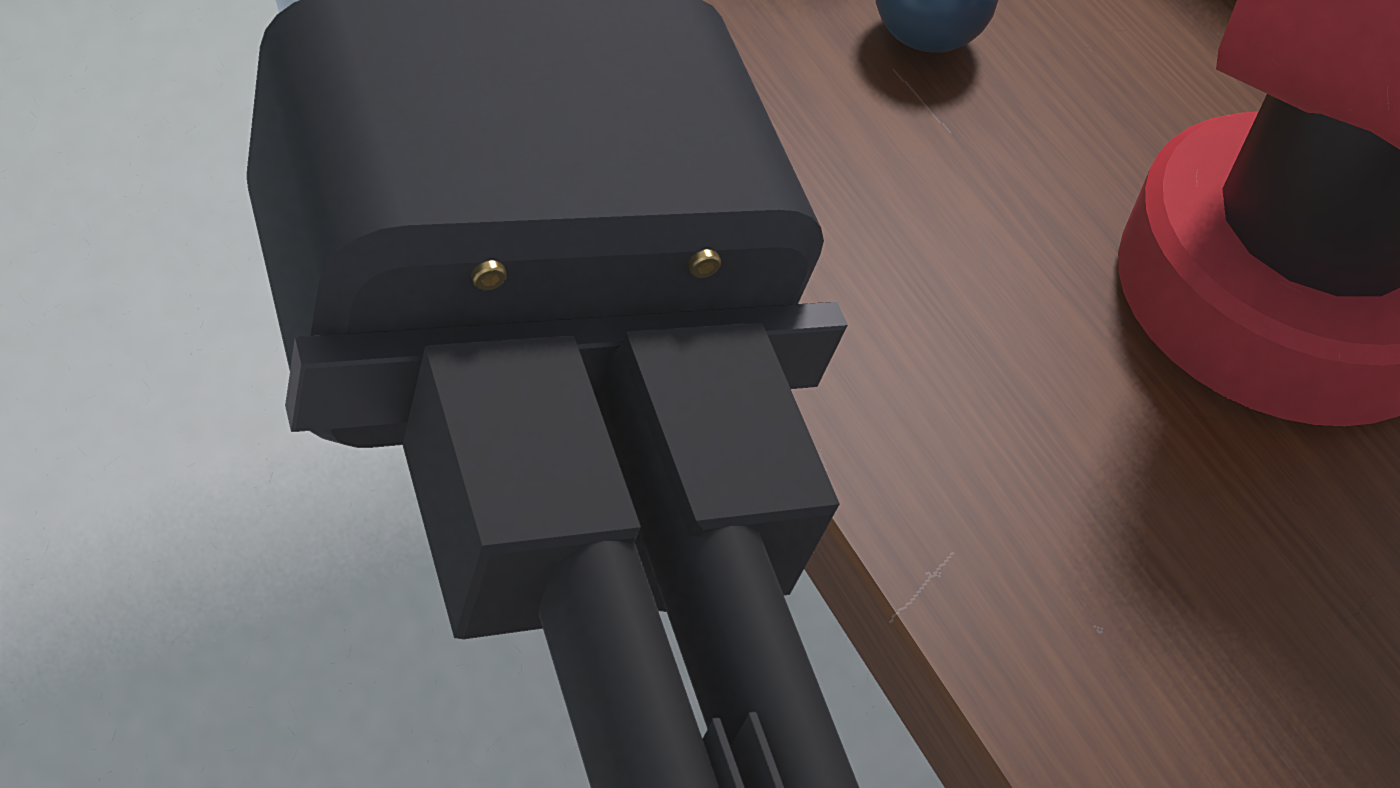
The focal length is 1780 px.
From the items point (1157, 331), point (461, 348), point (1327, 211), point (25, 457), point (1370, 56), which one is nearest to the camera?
point (461, 348)

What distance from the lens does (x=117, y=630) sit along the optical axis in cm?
148.4

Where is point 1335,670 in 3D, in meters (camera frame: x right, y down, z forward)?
(0.165, 0.072, 0.464)

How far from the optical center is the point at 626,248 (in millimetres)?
264

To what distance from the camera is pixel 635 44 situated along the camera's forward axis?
290 millimetres

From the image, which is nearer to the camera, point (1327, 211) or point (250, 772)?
point (1327, 211)

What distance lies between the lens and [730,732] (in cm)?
24.1

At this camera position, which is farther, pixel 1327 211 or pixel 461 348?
pixel 1327 211

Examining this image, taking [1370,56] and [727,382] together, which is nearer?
[727,382]

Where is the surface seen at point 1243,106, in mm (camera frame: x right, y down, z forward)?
(186, -98, 609)

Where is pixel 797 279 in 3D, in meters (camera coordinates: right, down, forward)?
(0.015, -0.018, 0.282)

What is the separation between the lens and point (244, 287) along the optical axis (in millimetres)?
1743

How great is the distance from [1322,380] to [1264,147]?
67 mm

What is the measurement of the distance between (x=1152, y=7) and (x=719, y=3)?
6.23 inches

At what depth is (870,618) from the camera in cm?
46.8

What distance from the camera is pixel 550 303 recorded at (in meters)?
0.268

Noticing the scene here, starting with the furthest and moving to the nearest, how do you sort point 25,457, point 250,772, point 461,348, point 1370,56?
point 25,457
point 250,772
point 1370,56
point 461,348

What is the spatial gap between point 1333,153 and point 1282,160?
0.018 m

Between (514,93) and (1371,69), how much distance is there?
0.259 m

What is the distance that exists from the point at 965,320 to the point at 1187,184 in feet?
0.251

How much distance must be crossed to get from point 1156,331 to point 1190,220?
3.4 cm

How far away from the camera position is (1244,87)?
61.6cm

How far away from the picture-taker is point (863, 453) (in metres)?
0.491
